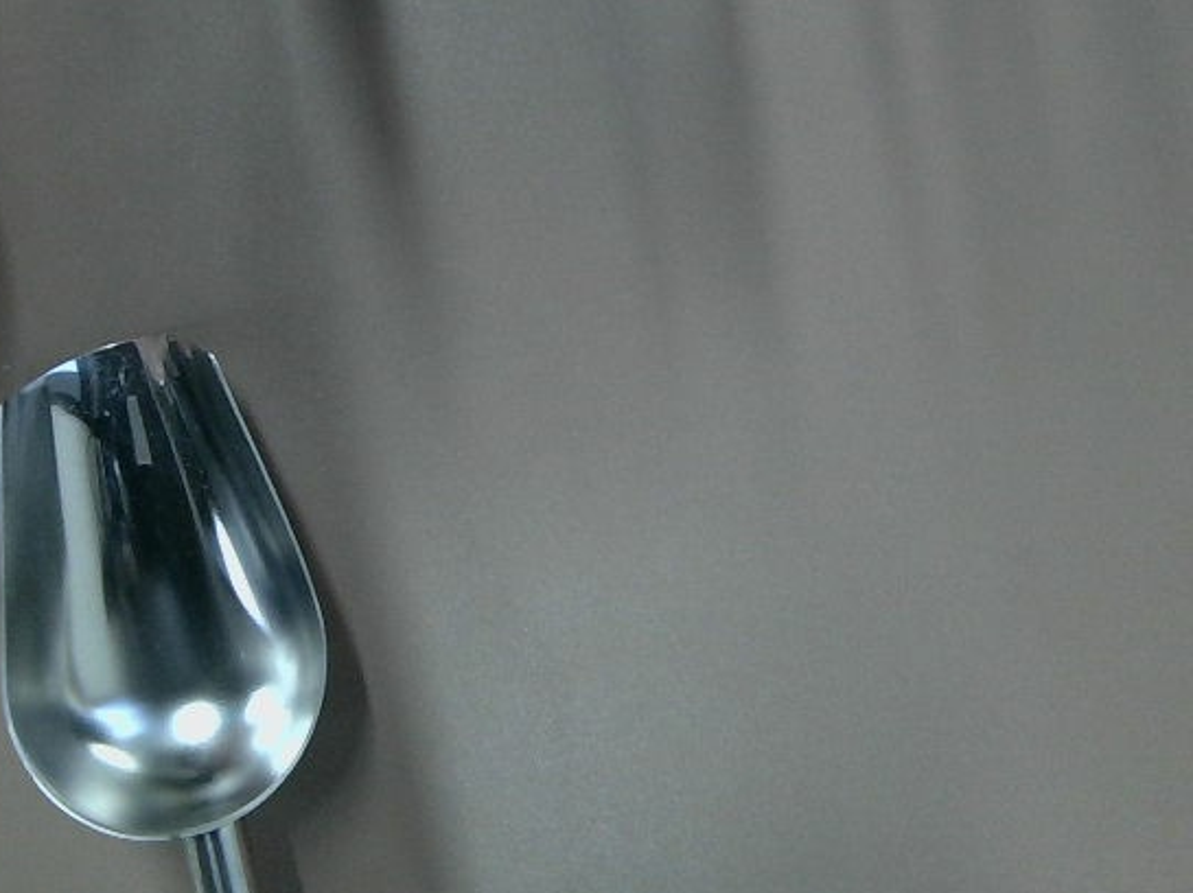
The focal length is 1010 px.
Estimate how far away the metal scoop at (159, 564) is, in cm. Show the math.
True size ≈ 14.8 cm
Opposite edges: (150, 339), (171, 836)
Size in pixels = sqrt((171 - 150)^2 + (836 - 339)^2) = 497 px
Depth = focal length * true size / size in pixels = 1010 * 14.8 / 497 = 30.1 cm
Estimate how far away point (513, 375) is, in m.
0.323
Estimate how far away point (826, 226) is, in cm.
31.7
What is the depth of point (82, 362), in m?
0.318
